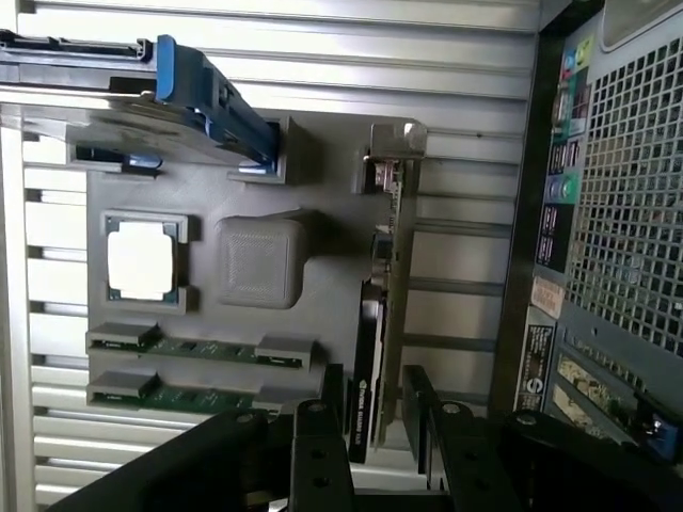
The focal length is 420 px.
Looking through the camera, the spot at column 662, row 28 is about 15.9 cm away.
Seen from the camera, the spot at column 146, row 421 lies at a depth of 30.5 cm.
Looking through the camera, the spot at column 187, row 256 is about 27.8 cm away.
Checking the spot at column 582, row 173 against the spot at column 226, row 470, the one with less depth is the spot at column 226, row 470.
